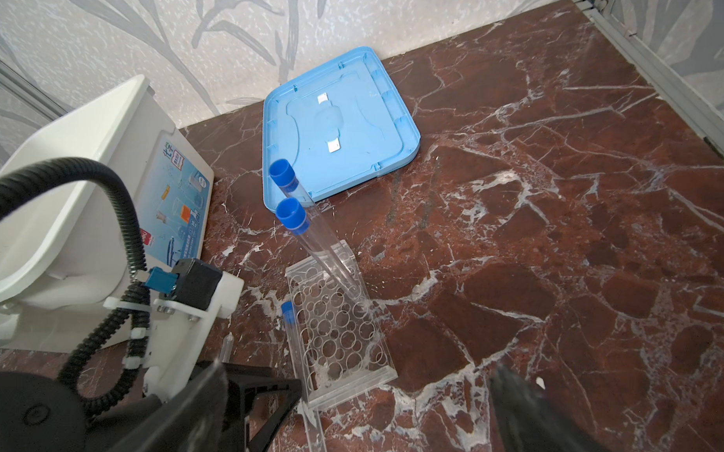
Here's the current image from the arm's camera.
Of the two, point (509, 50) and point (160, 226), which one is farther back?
Point (509, 50).

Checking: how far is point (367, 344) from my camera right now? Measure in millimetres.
263 millimetres.

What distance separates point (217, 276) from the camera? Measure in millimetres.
199 millimetres.

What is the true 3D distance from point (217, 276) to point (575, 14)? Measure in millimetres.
600 millimetres.

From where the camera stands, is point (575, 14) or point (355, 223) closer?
Point (355, 223).

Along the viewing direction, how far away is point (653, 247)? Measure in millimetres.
236 millimetres.

